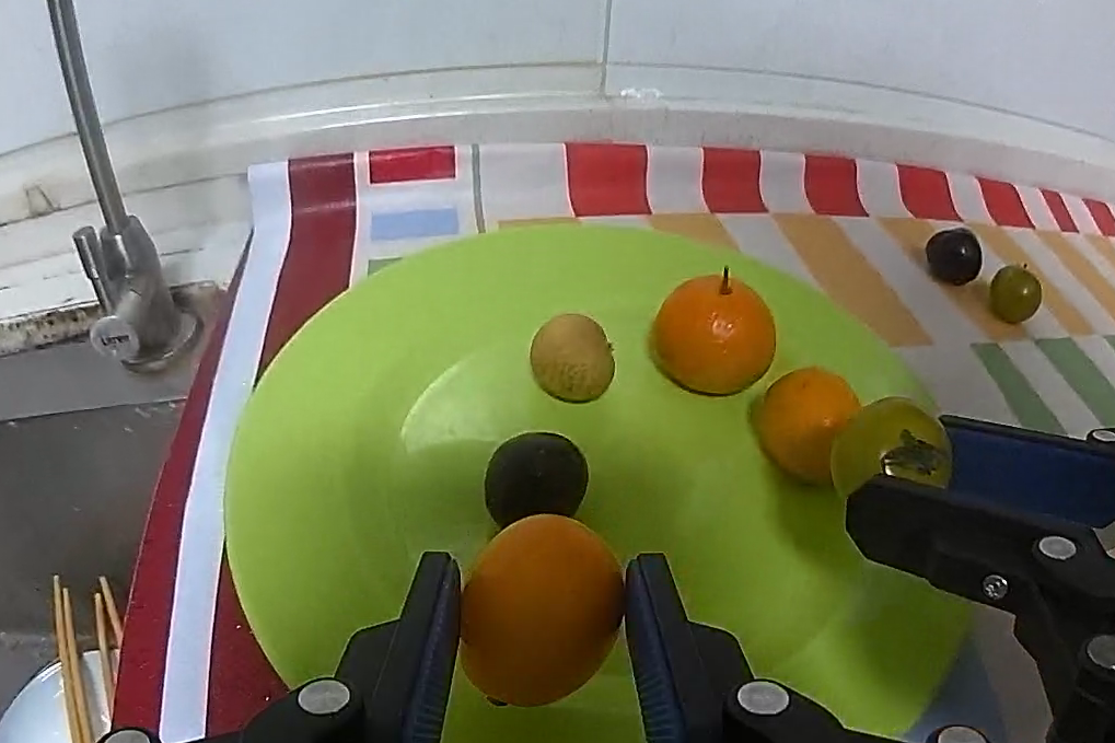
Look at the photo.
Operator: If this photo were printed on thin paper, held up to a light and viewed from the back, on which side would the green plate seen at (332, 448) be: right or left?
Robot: Right.
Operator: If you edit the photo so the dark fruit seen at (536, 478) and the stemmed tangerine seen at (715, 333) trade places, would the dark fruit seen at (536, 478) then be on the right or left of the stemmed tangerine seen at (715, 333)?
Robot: Right.
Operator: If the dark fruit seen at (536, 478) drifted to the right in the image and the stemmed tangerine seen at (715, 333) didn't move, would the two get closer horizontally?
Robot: Yes.
